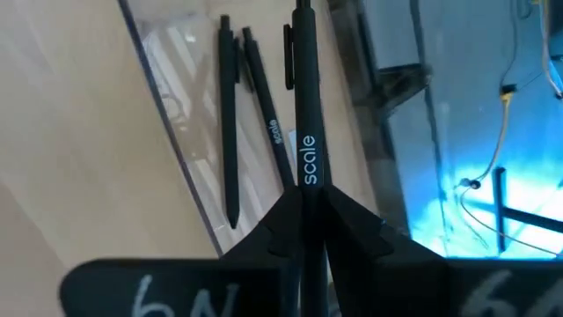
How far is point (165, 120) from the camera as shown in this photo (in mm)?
182

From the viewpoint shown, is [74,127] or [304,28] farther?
[74,127]

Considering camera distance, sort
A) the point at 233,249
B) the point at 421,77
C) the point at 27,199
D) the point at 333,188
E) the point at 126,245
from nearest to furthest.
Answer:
the point at 233,249 → the point at 333,188 → the point at 27,199 → the point at 126,245 → the point at 421,77

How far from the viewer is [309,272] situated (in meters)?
0.089

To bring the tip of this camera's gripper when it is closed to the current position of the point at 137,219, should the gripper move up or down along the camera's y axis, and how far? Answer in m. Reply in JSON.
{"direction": "down", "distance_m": 0.021}

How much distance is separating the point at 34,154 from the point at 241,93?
12.4 cm

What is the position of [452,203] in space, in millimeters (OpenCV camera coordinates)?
(622, 166, 1025)

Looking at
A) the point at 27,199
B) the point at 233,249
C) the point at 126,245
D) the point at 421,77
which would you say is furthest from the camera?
the point at 421,77

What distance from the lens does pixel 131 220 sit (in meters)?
0.180

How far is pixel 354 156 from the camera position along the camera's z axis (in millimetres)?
266

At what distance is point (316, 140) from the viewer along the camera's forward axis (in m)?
0.098

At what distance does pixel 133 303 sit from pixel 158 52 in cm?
17.1

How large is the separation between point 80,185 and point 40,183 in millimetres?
18

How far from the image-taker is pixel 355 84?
24.7 centimetres

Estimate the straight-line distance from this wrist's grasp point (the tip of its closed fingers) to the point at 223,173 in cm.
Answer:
10.8

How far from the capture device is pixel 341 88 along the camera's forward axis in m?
0.248

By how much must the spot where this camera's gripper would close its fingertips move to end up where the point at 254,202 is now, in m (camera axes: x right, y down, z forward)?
(-0.030, 0.016, 0.110)

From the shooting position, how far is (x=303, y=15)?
10.5 centimetres

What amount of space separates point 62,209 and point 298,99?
152 mm

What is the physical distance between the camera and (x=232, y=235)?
0.703 ft

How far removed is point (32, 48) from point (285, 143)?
160 mm

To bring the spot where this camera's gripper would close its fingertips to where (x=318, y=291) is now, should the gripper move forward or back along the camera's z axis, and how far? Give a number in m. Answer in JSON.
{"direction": "back", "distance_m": 0.021}

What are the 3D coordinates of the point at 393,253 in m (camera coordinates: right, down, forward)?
(0.025, 0.021, 0.063)

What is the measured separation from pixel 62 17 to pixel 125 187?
0.322ft

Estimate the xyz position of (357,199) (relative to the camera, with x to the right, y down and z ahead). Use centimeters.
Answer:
(7.4, 4.0, 27.6)

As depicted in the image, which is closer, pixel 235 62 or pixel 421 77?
pixel 235 62

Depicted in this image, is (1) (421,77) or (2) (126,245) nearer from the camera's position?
(2) (126,245)
